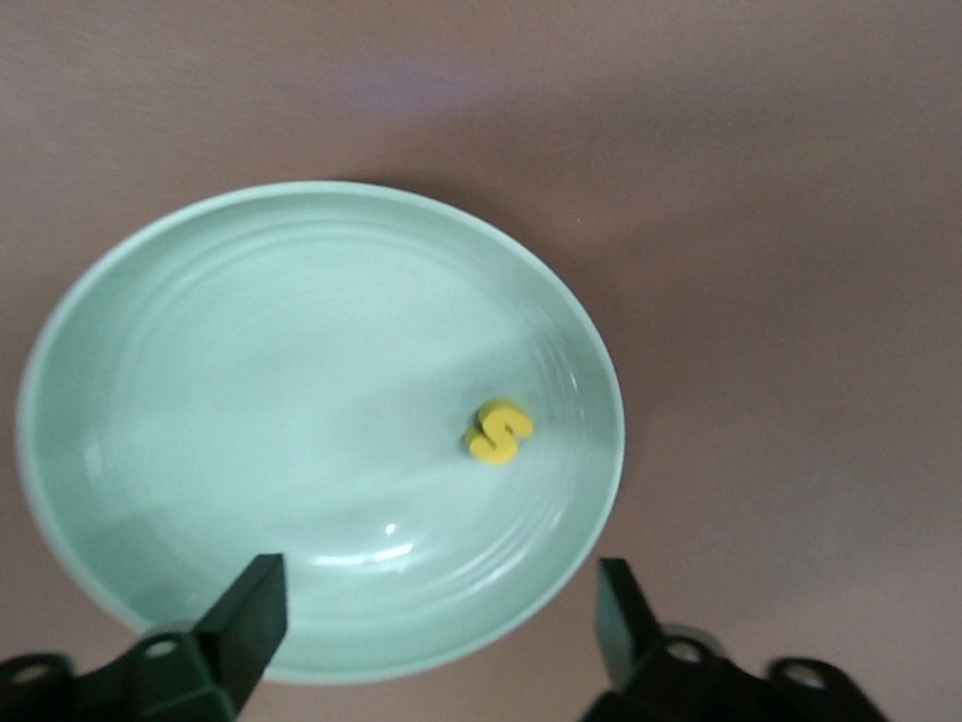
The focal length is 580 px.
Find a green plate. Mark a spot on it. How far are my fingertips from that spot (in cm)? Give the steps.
Where the fingertips would meet: at (446, 575), depth ≈ 16.4 cm
Green plate: at (181, 376), depth ≈ 19.9 cm
Ahead = object depth - fingertip depth = 19.9 - 16.4 = 3.5 cm
Right of the fingertips ≈ -9.4 cm
Down from the fingertips ≈ -5.5 cm
Total distance = sqrt(ahead^2 + right^2 + down^2) = sqrt(3.5^2 + (-9.4)^2 + (-5.5)^2) = 11.4 cm
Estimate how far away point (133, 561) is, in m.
0.212
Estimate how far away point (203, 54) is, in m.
0.166
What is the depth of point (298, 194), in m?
0.167
